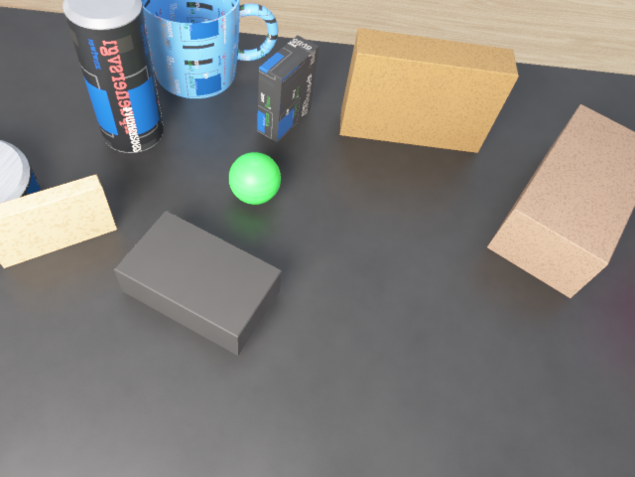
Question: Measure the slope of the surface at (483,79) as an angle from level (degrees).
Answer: 90

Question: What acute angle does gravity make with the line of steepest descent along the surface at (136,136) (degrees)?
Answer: 0

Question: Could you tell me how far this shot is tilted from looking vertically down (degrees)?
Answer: 33

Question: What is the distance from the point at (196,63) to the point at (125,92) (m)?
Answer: 0.089

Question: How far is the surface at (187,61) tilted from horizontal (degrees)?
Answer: 87

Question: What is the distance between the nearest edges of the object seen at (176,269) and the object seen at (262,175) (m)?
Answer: 0.050

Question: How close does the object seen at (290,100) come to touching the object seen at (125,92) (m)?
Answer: 0.085

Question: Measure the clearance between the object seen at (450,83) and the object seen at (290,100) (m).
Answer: 0.030

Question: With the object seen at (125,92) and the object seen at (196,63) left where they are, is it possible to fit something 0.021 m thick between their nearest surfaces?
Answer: Yes

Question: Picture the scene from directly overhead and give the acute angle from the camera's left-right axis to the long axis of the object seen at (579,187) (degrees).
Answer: 55

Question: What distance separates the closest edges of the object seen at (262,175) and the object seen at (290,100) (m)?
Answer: 0.042

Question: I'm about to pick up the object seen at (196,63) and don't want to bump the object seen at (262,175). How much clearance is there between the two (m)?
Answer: 0.101

